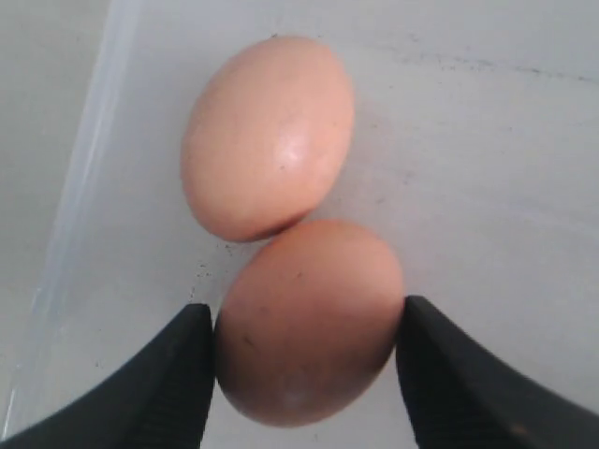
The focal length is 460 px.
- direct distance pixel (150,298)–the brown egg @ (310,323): 9.4 cm
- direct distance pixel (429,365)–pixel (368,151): 7.0 cm
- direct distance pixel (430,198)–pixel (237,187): 6.1 cm
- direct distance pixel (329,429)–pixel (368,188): 7.6 cm
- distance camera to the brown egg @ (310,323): 9.6 cm
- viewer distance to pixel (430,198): 13.7 cm
